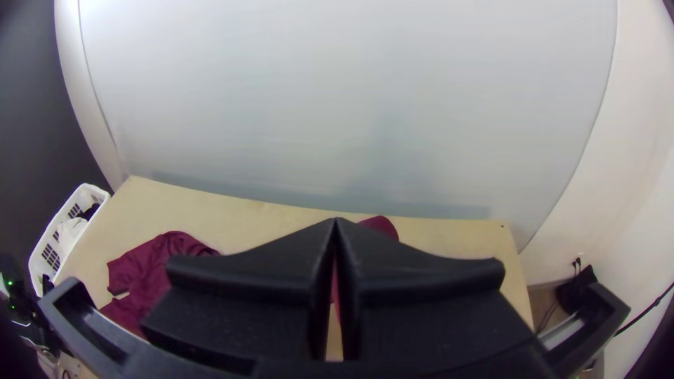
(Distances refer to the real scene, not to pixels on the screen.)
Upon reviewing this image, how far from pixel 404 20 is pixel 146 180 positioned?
889 millimetres

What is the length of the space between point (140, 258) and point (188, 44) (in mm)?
544

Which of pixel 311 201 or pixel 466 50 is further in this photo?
pixel 311 201

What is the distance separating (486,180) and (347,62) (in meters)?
0.468

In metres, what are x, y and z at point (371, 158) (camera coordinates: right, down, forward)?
(0.084, -0.005, 0.589)

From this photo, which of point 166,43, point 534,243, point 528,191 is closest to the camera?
point 166,43

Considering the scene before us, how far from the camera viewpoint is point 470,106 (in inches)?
18.00

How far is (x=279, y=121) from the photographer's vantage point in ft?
1.872

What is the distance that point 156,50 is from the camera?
48.9cm

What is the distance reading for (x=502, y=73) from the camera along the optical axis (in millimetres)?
394

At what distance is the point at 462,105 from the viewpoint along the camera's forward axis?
461 mm

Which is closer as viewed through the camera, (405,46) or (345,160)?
(405,46)

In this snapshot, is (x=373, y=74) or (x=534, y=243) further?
(x=534, y=243)

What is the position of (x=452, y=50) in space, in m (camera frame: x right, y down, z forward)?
(0.224, -0.216, 0.397)

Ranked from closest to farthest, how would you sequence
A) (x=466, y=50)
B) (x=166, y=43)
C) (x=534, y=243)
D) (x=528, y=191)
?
(x=466, y=50), (x=166, y=43), (x=528, y=191), (x=534, y=243)

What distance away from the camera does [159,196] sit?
577mm

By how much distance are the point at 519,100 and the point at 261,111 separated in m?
0.611

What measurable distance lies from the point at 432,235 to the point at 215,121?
2.034ft

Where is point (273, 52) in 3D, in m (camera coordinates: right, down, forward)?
(-0.137, -0.231, 0.467)

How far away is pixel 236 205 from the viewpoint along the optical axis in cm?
55.4

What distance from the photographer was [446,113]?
48.0 centimetres

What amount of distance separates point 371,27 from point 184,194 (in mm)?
638

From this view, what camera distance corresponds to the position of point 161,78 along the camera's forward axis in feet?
1.790
